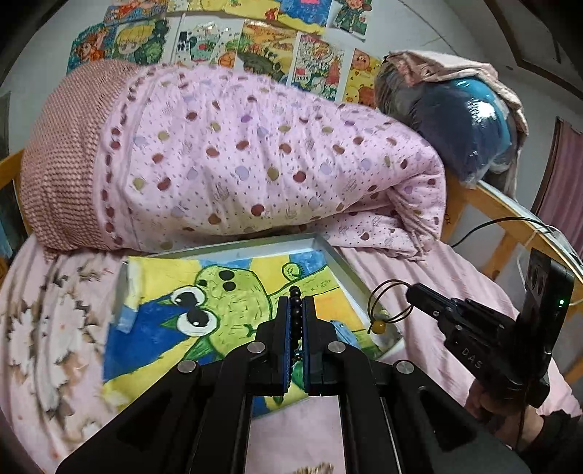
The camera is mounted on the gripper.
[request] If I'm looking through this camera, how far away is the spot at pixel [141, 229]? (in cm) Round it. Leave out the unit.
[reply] 27
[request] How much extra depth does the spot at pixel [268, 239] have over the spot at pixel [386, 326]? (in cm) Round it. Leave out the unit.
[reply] 9
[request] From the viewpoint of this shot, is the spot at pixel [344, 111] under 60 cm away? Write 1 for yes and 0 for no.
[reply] 1
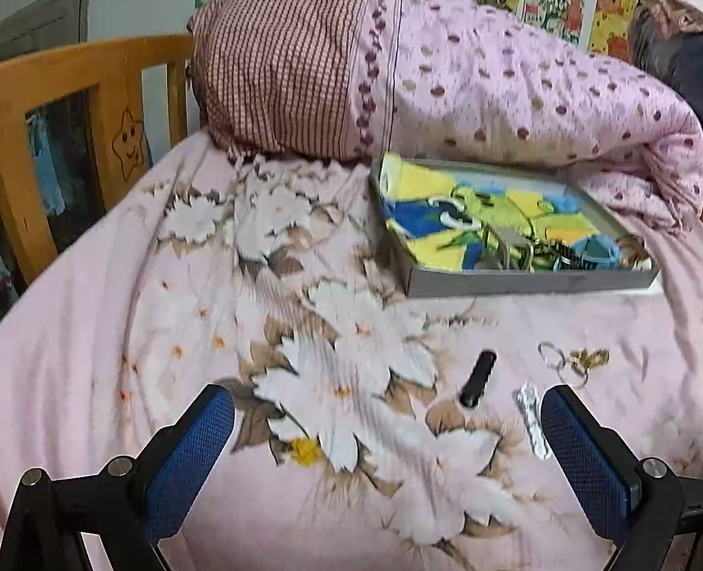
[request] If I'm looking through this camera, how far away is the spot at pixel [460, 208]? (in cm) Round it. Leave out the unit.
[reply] 46
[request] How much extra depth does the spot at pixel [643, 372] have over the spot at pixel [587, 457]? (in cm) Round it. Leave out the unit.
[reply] 18
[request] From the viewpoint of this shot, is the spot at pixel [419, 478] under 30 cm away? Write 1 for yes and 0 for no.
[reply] 1
